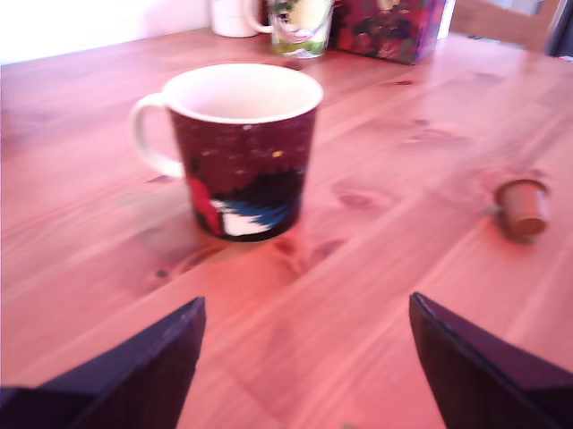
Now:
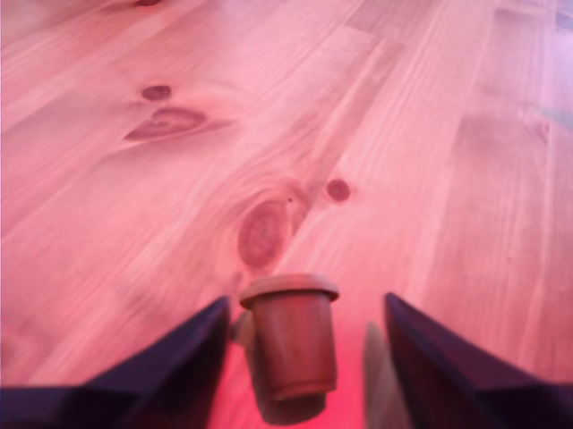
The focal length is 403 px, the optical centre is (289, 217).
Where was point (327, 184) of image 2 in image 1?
[530, 170]
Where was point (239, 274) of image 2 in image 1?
[483, 194]
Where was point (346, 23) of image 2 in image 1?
[534, 102]
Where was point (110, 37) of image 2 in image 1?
[389, 97]
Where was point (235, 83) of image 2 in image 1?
[465, 122]
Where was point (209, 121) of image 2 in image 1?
[454, 136]
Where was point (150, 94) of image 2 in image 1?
[418, 122]
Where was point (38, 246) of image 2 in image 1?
[381, 169]
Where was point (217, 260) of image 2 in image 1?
[470, 187]
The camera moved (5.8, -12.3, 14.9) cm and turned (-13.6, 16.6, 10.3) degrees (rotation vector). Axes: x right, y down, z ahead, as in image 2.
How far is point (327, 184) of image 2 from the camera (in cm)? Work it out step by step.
Same point in image 1: (530, 170)
Lens distortion: small
Corrected for the turn = (530, 170) rotated by (13.6, -16.6, -10.3) degrees = (382, 49)
Disparity in y = 49 − 184 = -135 px
Pixels from centre = 49 − 217 = -168 px
Depth = (focal length × move down − pixels from centre × move ahead) ÷ disparity = (403 × (-12.3) − (-168) × 14.9) ÷ (-135) = (-4956.9 − (-2503.2)) ÷ (-135) = -2453.7 ÷ (-135) = 18.2 cm
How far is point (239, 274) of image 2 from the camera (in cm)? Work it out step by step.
Same point in image 1: (483, 194)
Lens distortion: small
Corrected for the turn = (483, 194) rotated by (13.6, -16.6, -10.3) degrees = (344, 78)
Disparity in y = 78 − 274 = -196 px
Pixels from centre = 78 − 217 = -139 px
Depth = (focal length × move down − pixels from centre × move ahead) ÷ disparity = (403 × (-12.3) − (-139) × 14.9) ÷ (-196) = (-4956.9 − (-2071.1)) ÷ (-196) = -2885.8 ÷ (-196) = 14.7 cm
